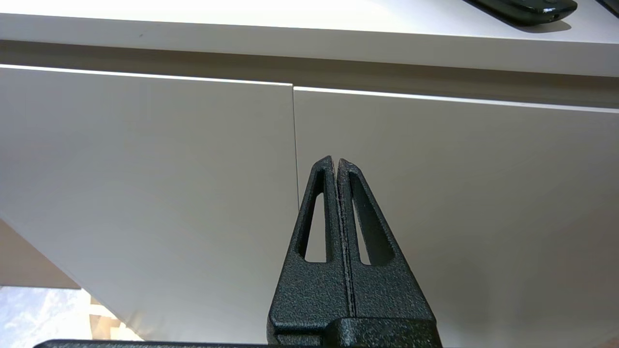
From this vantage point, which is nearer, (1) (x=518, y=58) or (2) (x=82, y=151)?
(1) (x=518, y=58)

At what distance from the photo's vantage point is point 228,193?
369 millimetres

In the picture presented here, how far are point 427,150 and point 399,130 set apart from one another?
0.113ft

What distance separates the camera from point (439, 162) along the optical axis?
0.985 ft

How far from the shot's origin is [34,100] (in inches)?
12.42

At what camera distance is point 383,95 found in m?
0.262

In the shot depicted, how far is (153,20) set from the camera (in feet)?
0.826

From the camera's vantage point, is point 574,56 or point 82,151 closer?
point 574,56

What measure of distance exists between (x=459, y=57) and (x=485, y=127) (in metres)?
0.070

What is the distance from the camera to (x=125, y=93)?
0.296 m

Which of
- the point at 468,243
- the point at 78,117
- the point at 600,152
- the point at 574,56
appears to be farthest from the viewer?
the point at 468,243

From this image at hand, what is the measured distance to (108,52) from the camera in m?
0.286

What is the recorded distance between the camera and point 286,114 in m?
0.286

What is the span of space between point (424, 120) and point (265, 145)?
0.494ft

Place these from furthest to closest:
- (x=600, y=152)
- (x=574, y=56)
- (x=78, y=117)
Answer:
(x=78, y=117), (x=600, y=152), (x=574, y=56)

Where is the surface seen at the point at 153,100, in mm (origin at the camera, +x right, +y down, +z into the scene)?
(-150, -74, 299)

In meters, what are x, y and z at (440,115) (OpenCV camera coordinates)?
(0.111, -0.054, 0.266)

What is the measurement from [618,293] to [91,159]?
2.284 feet

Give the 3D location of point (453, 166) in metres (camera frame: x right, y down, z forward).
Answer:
(0.139, -0.012, 0.301)

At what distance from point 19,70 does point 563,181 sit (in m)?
0.530

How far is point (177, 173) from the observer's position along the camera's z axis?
14.13 inches

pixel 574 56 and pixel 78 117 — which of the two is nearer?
pixel 574 56

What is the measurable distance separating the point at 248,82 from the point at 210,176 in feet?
0.429
